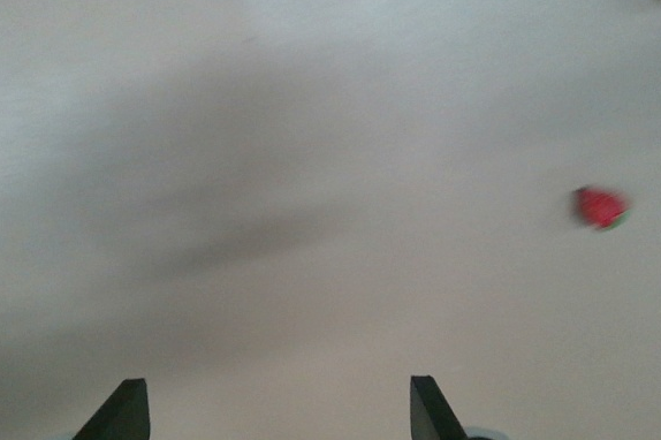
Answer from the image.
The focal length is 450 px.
How far are the tips of the gripper jaws from the small red strawberry located at column 601, row 207? Give it in mm.
About 322 mm.

